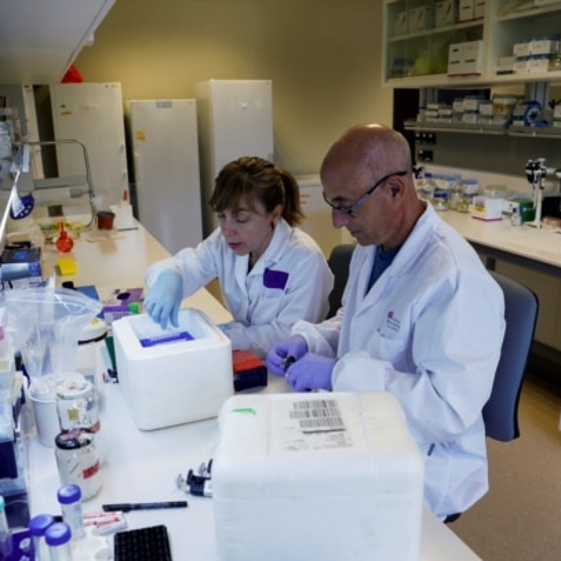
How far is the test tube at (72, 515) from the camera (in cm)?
87.2
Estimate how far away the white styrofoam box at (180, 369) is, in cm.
126.9
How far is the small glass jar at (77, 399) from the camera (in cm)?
109.8
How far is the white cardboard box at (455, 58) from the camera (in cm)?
355.3
